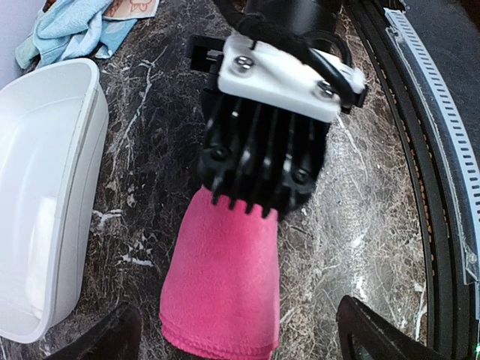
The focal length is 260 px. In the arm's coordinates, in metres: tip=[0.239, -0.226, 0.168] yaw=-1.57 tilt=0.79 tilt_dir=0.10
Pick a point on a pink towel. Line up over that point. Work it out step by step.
Pink towel: at (220, 299)
Where the gripper would land: (247, 305)
Error right in the picture ~ -0.015 m
Error up in the picture ~ 0.004 m
Picture right, in the arm's axes = (cos(yaw), sin(yaw)) = (cos(-1.57), sin(-1.57)) = (0.001, -1.000)
Picture up, in the arm's axes = (-sin(yaw), cos(yaw)) = (1.000, 0.001)
Move = error right * picture right + error up * picture up = -0.015 * (0.001, -1.000) + 0.004 * (1.000, 0.001) = (0.004, 0.015) m
New position = tip + move = (0.239, -0.226) + (0.004, 0.015) = (0.243, -0.211) m
Length of the move = sqrt(0.004**2 + 0.015**2) = 0.016 m
Lined up already (within 0.02 m)? 0.016 < 0.02, so yes
